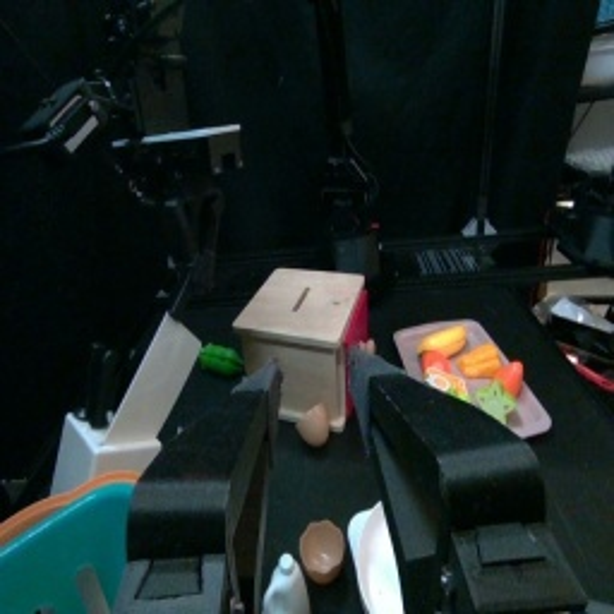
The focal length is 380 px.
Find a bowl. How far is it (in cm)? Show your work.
Pixel: (322, 543)
Edges: (301, 552), (344, 552)
Apparent size = 344 − 301 = 43 px
Actual size ≈ 4.2 cm
Depth = focal length × actual size / apparent size = 380 × 4.2 / 43 = 37.1 cm
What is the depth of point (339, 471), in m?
0.457
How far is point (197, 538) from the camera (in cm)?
6.8
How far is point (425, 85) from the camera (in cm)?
80.3
